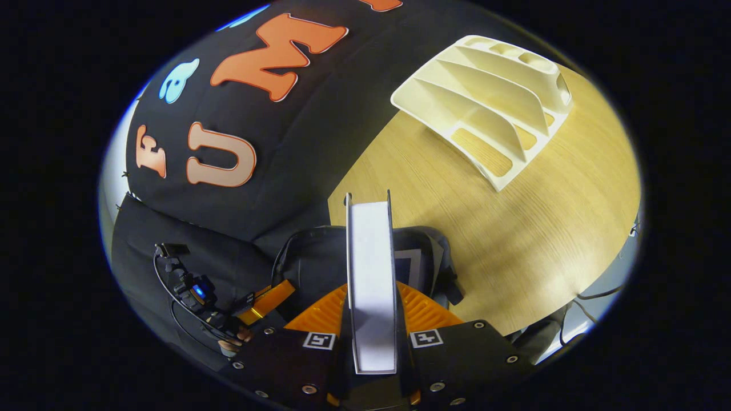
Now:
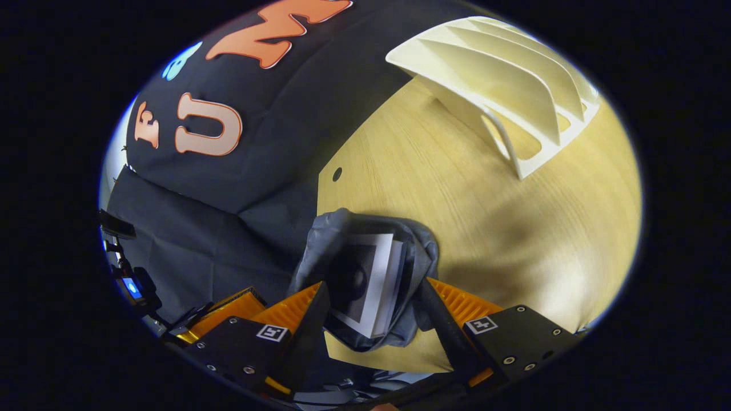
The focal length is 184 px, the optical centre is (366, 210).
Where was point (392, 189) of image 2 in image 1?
[402, 209]
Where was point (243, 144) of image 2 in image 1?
[256, 175]
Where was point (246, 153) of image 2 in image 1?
[260, 183]
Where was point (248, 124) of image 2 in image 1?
[262, 157]
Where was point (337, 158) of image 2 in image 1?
[345, 185]
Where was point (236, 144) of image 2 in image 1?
[250, 175]
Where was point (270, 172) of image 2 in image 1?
[283, 200]
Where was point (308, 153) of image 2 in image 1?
[318, 181]
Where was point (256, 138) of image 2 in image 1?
[269, 170]
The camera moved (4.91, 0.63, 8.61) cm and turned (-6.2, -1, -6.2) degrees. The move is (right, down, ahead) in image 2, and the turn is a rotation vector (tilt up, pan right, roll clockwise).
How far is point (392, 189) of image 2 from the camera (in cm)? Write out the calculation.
In image 1: (402, 209)
Lens distortion: small
Without the rotation = (402, 209) rotated by (6.2, 1, 6.2) degrees = (407, 193)
Shift in x = 407 - 392 = 15 px
Pixels from centre = 407 - 366 = 41 px
Depth = (focal length * move right - pixels from centre * move ahead) / shift = (184 * 4.91 - 41 * 8.61) / 15 = (903.44 - 353.01) / 15 = 550.43 / 15 = 36.7 cm
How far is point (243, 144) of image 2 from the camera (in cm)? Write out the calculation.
In image 1: (256, 175)
Lens distortion: too large to triangulate
Depth ≈ 50.5 cm
